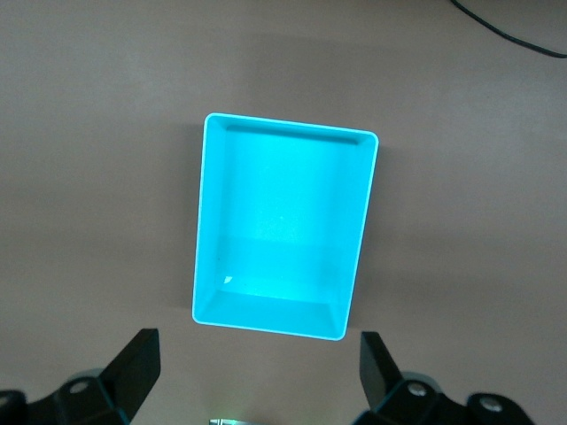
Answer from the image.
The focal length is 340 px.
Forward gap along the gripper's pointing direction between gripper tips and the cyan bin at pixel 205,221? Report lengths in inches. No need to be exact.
~14 inches
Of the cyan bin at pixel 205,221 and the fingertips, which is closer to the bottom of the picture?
the fingertips
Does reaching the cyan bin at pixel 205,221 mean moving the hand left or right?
left
